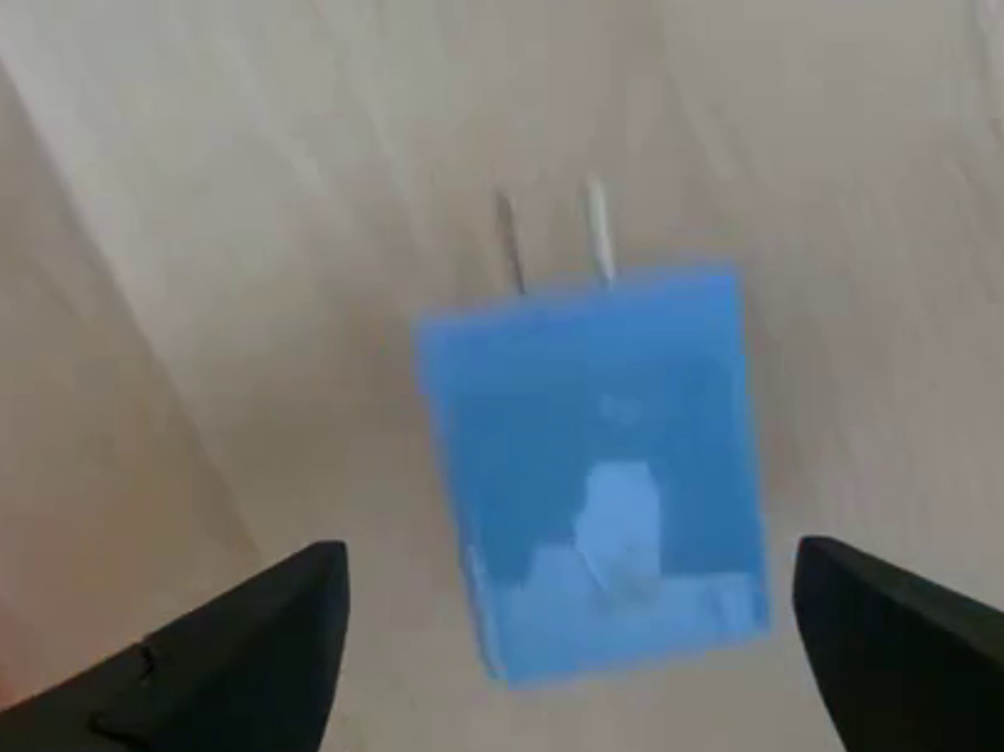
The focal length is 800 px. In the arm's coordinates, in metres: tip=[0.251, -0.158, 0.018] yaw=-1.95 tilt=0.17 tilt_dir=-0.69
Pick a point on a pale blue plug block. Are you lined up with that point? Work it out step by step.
Pale blue plug block: pixel (605, 469)
Spot straight below the gripper: (573, 552)
Error right in the picture: about 0.005 m
Error up in the picture: about 0.013 m
Picture right, in the arm's axes = (cos(yaw), sin(yaw)) = (cos(-1.95), sin(-1.95)) = (-0.370, -0.929)
Picture up, in the arm's axes = (-sin(yaw), cos(yaw)) = (0.929, -0.370)
Move = error right * picture right + error up * picture up = 0.005 * (-0.370, -0.929) + 0.013 * (0.929, -0.370) = (0.010, -0.009) m
New position = tip + move = (0.251, -0.158) + (0.010, -0.009) = (0.261, -0.167) m
Distance to move = sqrt(0.010^2 + (-0.009)^2) = 0.013 m
Lined up (within 0.02 m)? 0.013 < 0.02, so yes
